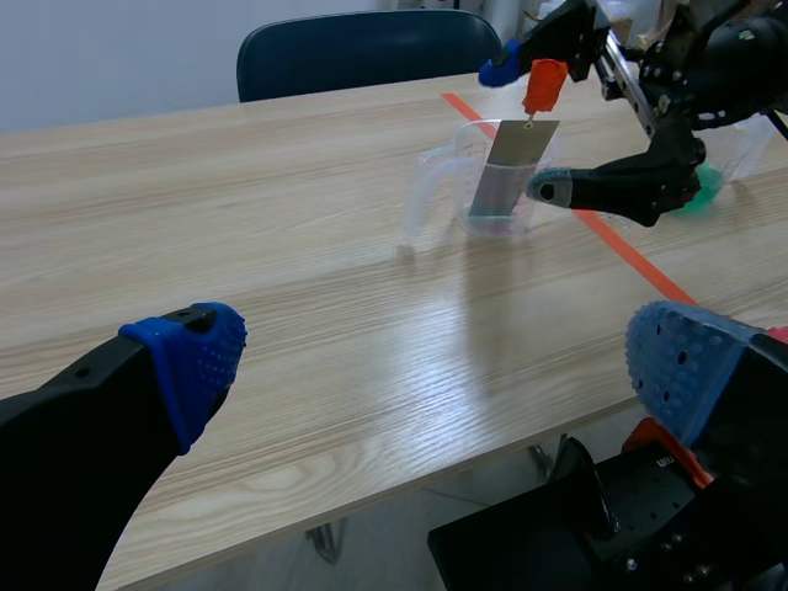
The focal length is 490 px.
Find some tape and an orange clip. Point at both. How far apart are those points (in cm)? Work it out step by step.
Tape: pixel (616, 246), depth ≈ 46.3 cm
Orange clip: pixel (543, 84), depth ≈ 31.2 cm
Offset across the image ≈ 14.4 cm
Depth offset = 46.3 − 31.2 = 15.1 cm
Distance = √(offset across the image² + depth offset²) = √(14.4² + 15.1²) = 20.9 cm
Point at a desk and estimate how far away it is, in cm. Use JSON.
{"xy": [308, 285], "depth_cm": 41.7}
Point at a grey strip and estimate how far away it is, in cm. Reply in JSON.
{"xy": [507, 166], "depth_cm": 39.6}
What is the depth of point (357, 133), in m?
0.62
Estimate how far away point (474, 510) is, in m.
1.00
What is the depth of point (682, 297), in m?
0.41
